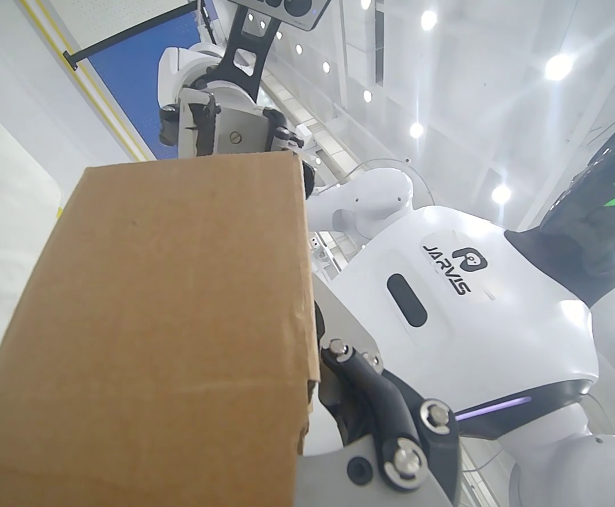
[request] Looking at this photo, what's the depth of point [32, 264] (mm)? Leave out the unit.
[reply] 373
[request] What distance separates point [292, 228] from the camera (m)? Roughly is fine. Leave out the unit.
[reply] 0.08
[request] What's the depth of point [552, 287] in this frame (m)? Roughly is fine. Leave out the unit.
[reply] 0.29
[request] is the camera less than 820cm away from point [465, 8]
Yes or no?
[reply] Yes.
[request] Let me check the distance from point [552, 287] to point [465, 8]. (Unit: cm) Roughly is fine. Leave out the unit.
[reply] 506
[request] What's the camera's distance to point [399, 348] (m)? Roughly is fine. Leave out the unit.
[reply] 0.29
